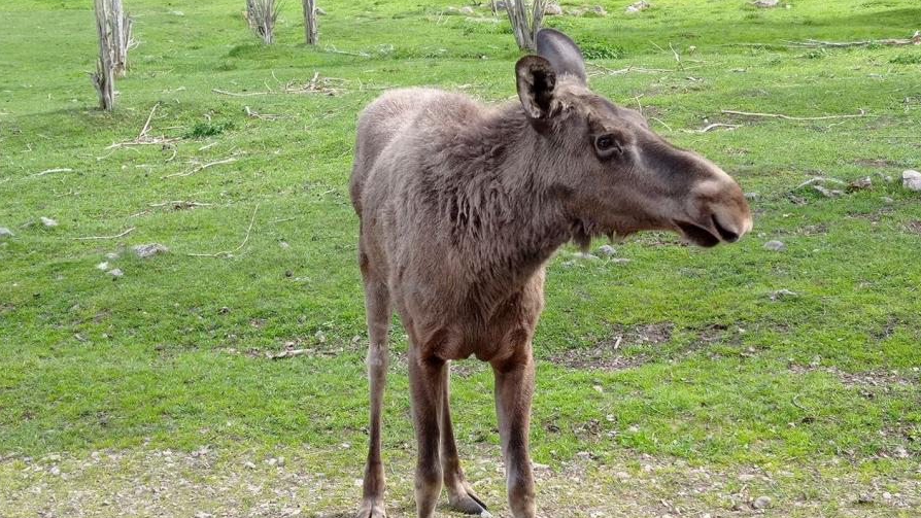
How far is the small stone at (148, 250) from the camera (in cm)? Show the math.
Edges: (133, 252), (167, 248)
Actual span ≈ 32.8 cm
Span in pixels = √((167 - 133)² + (252 - 248)²) = 34 px
Focal length ≈ 1060 px
Distance from the camera = focal length · actual span / span in pixels = 1060 · 32.8 / 34 = 1022.6 cm
